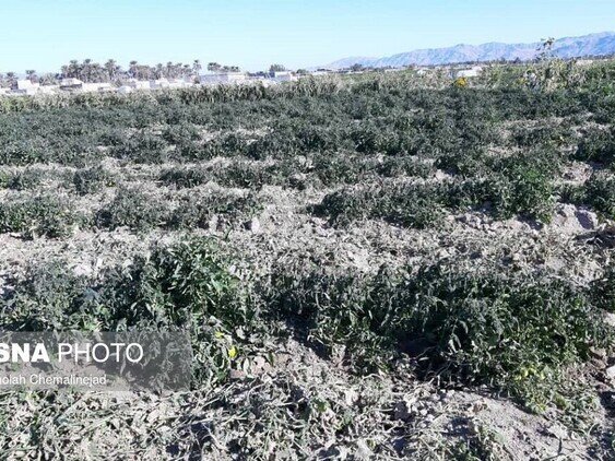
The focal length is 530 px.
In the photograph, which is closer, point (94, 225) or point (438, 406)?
point (438, 406)

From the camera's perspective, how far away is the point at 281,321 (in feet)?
15.2

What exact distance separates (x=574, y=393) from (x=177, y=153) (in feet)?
32.4

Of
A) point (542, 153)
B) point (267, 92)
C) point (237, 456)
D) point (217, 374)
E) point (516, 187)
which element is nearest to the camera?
point (237, 456)

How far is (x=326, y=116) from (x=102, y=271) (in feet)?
40.5

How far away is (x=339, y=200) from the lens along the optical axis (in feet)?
25.3

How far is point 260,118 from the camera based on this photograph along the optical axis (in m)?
17.1

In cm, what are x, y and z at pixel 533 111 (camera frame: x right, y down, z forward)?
(670, -351, 1600)

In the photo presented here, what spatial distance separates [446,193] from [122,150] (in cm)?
815

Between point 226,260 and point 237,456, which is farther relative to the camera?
point 226,260

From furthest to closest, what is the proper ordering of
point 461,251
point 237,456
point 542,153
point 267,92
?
point 267,92 > point 542,153 > point 461,251 > point 237,456

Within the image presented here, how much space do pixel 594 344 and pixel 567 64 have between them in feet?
93.3

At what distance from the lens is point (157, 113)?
19992mm

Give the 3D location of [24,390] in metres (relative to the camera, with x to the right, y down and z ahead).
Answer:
(-1.94, 1.10, 3.63)

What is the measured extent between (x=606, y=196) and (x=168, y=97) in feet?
82.0

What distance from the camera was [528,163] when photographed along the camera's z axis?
30.9ft

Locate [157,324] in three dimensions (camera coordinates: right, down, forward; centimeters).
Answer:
(-112, 71, 397)

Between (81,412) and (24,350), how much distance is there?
2.36 feet

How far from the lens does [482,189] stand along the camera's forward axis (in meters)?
7.79

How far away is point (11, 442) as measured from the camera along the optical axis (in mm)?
3268

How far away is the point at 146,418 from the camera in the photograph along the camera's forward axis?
3589 mm

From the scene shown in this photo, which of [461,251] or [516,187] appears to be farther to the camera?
[516,187]

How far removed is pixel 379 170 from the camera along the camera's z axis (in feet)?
32.9
